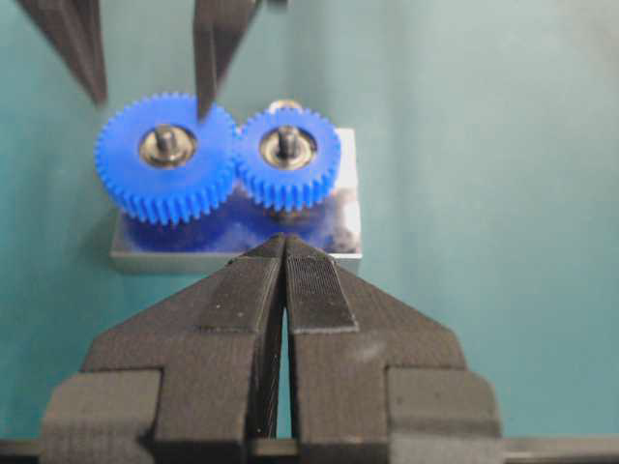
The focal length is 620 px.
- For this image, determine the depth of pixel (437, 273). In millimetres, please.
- 383 mm
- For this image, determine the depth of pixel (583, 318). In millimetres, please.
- 367 mm
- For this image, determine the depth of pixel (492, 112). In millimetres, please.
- 457 mm
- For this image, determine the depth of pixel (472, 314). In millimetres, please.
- 368 mm
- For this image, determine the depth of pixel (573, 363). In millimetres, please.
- 352 mm
